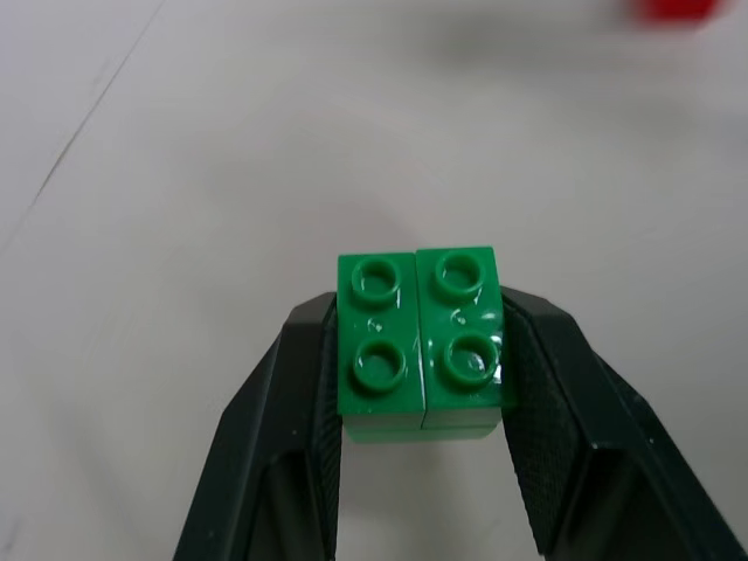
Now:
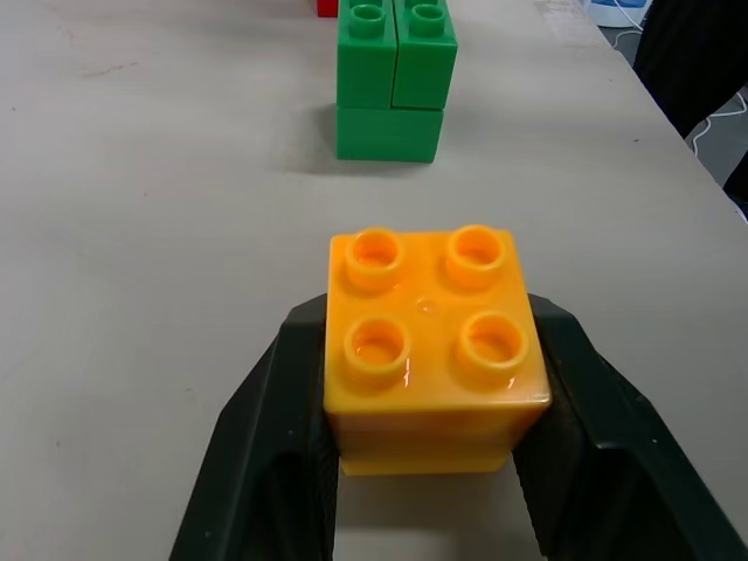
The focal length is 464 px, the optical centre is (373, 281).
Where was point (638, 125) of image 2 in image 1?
out of view
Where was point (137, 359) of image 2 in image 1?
hidden
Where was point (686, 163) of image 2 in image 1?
out of view
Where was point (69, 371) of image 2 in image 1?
hidden
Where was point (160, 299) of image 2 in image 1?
hidden
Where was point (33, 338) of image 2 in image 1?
hidden
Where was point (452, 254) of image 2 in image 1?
moved
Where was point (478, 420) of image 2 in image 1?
on the gripper
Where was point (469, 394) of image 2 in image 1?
moved
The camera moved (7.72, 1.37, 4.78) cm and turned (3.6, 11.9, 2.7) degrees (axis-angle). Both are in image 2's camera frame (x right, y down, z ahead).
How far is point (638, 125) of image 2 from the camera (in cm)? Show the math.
In image 1: out of view, so can't triangulate
Depth by eye: about 16.5 cm
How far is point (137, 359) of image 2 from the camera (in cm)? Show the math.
In image 1: hidden, so can't triangulate
Depth by eye: about 9.7 cm
